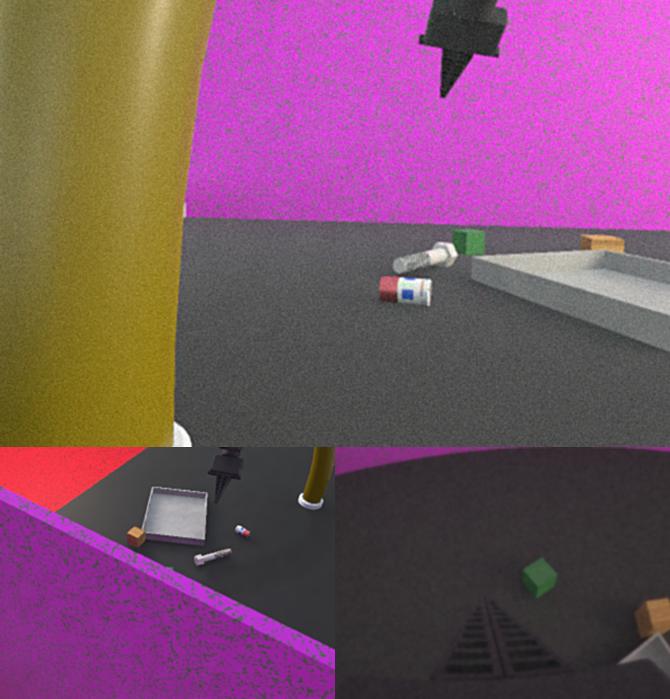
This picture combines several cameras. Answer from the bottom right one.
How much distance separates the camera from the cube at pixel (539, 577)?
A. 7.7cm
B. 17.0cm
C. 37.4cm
C
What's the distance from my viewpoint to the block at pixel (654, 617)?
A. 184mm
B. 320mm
B
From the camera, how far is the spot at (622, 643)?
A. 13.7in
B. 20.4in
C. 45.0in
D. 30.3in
A
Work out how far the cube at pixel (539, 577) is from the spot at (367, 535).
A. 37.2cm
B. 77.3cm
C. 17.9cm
A
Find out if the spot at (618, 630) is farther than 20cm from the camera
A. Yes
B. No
A
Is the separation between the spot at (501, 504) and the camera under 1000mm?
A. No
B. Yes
B
